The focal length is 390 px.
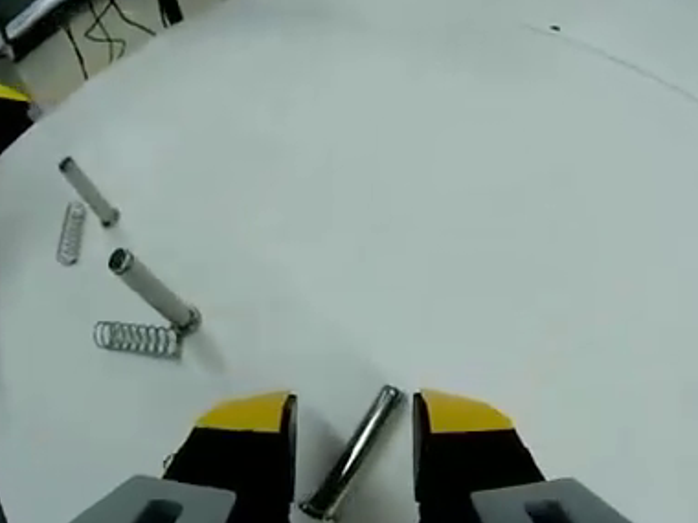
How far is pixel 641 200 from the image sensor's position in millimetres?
172

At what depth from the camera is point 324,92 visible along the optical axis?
0.900 ft

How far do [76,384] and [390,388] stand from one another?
16.8cm

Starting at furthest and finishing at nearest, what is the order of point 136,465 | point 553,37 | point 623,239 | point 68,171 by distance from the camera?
point 553,37 → point 68,171 → point 623,239 → point 136,465

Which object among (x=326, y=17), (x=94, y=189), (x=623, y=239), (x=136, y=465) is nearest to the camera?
(x=136, y=465)

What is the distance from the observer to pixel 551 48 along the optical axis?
0.886ft

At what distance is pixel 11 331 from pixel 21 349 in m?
0.025

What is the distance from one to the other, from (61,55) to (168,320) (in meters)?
4.227

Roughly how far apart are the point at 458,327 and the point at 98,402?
180 mm

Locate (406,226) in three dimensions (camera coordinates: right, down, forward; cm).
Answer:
(2.9, -1.7, 19.1)

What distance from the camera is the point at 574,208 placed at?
0.178m

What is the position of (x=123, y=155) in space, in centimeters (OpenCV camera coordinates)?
(-19.2, -8.8, 28.3)

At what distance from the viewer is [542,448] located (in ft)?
0.401

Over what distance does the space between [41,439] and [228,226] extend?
0.568 feet

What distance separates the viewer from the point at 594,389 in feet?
0.423

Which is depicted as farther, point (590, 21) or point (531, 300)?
point (590, 21)

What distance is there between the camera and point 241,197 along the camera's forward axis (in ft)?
0.736

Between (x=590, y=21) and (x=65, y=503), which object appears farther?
(x=590, y=21)

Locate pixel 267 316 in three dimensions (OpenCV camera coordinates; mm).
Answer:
(-37, 26, 176)

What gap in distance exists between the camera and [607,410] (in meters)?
0.123

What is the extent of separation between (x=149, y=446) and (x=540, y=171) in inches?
9.63

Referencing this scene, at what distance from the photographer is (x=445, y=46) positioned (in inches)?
11.40

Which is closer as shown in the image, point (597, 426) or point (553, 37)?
point (597, 426)
